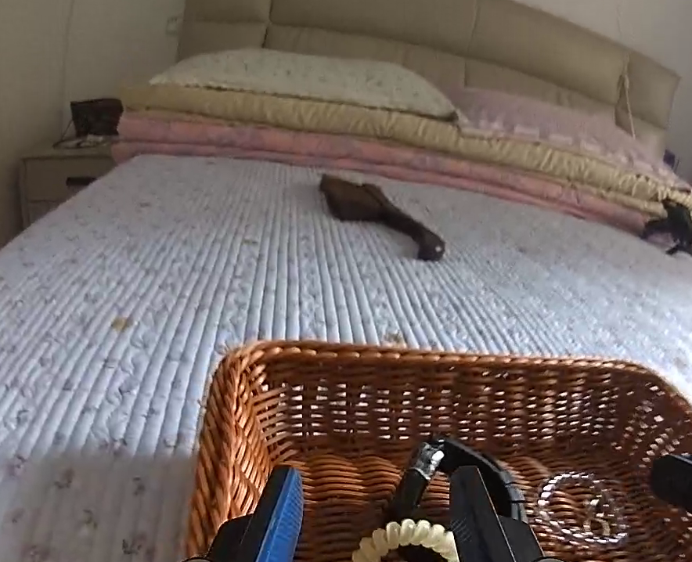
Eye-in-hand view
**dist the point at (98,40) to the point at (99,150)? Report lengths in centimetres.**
53.0 centimetres.

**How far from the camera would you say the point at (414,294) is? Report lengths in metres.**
0.487 metres.

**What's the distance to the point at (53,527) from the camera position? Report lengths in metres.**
0.182 metres.

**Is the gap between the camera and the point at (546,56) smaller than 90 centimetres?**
Nope.

